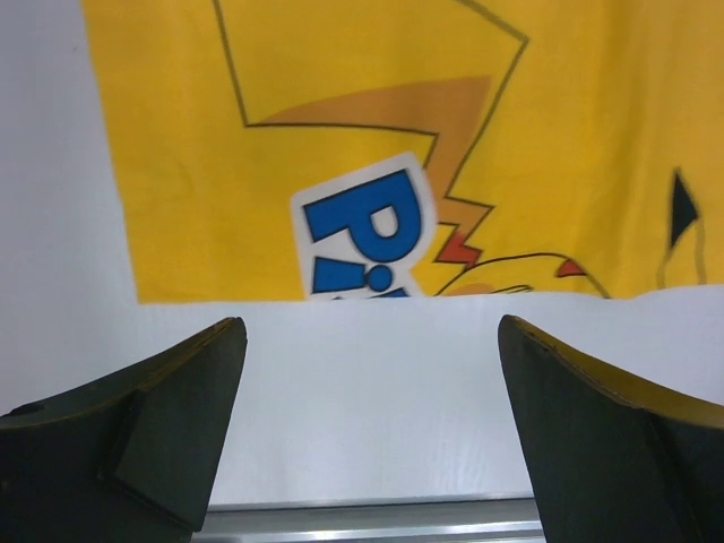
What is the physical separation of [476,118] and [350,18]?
0.09 m

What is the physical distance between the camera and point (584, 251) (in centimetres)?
27.6

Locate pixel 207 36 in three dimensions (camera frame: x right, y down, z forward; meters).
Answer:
(-0.081, -0.119, 0.220)

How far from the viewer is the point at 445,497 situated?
34.0 cm

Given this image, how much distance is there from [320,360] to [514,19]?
8.90 inches

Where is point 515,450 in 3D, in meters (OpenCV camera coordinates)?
(0.111, 0.134, 0.329)

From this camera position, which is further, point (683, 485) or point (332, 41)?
point (332, 41)

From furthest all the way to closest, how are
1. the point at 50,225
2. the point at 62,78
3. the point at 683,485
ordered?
the point at 50,225, the point at 62,78, the point at 683,485

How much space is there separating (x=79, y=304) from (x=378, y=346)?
185 millimetres

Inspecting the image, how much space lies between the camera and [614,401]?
79mm

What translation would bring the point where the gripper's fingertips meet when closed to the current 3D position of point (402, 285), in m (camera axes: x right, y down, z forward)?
(0.020, -0.011, 0.126)

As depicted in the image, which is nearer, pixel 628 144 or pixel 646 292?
pixel 628 144

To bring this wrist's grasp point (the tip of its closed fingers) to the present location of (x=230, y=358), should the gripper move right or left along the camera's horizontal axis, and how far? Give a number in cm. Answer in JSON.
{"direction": "left", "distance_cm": 4.3}

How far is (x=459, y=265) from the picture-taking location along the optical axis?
0.898 feet

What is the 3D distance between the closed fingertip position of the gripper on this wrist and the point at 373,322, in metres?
0.14

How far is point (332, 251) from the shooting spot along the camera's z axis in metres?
0.26

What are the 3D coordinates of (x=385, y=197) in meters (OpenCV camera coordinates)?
(0.010, -0.043, 0.256)

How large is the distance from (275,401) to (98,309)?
0.12 meters

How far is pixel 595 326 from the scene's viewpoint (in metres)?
0.30

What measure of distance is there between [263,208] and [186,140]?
0.176 ft

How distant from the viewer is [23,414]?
71 mm

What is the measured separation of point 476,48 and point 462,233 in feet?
0.33

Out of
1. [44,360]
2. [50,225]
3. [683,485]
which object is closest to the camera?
[683,485]

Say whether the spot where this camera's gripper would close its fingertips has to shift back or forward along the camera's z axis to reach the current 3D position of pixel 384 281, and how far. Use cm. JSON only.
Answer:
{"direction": "forward", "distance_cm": 12.4}

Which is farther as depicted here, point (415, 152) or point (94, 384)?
point (415, 152)

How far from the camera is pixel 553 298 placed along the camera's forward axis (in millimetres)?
287

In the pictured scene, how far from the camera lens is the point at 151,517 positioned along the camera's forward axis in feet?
0.29
